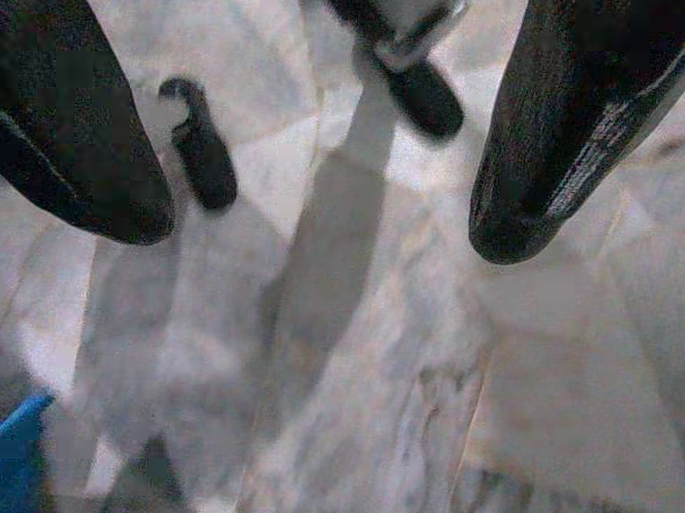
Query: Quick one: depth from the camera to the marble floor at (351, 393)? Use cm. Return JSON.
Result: {"value_cm": 66.4}
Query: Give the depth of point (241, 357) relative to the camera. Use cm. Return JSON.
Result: {"value_cm": 67.9}
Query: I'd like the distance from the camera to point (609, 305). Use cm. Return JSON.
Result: {"value_cm": 62.4}
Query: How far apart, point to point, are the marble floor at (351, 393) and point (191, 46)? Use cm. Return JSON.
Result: {"value_cm": 55.6}
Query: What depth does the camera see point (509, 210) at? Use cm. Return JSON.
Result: {"value_cm": 7.6}
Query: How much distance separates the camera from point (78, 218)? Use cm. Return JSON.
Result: {"value_cm": 8.0}
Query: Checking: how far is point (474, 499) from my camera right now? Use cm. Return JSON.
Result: {"value_cm": 65.0}
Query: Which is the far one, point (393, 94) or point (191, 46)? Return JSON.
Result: {"value": "point (191, 46)"}
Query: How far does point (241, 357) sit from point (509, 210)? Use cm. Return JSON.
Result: {"value_cm": 64.5}
